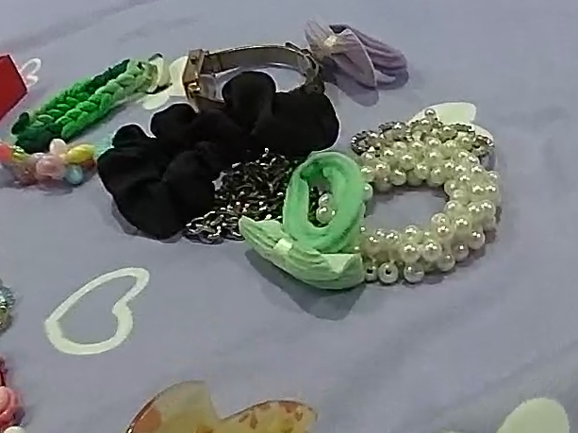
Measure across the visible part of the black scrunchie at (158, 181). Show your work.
True span ~ 7.8 cm
Edge pixels: (114, 200), (305, 90)
Span in the image = sqrt((305 - 114)**2 + (200 - 90)**2) = 220 px
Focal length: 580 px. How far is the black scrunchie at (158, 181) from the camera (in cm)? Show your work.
Depth = focal length * true span / span in the image = 580 * 7.8 / 220 = 20.6 cm
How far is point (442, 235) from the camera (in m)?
0.150
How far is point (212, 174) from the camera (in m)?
0.194
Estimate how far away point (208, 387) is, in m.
0.152
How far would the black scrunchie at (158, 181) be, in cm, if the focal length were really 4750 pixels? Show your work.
Depth = focal length * true span / span in the image = 4750 * 7.8 / 220 = 168.4 cm
